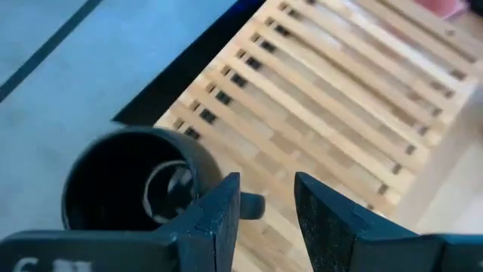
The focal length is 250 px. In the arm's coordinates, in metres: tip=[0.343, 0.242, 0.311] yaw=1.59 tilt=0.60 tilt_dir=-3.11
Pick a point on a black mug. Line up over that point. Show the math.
Black mug: at (132, 181)
Spot straight below the gripper: (255, 193)
Offset right in the image ≈ -0.101 m
Offset up in the image ≈ 0.007 m
Image right, in the arm's axes = (cos(yaw), sin(yaw)) = (cos(1.59), sin(1.59)) = (-0.019, 1.000)
Image up, in the arm's axes = (-sin(yaw), cos(yaw)) = (-1.000, -0.019)
Move = offset right * image right + offset up * image up = -0.101 * (-0.019, 1.000) + 0.007 * (-1.000, -0.019) = (-0.005, -0.101) m
Target = tip + move = (0.343, 0.242) + (-0.005, -0.101) = (0.338, 0.141) m
Distance to move = sqrt((-0.005)^2 + (-0.101)^2) = 0.101 m
Lined up already (within 0.02 m)? 0.101 >= 0.02, so no
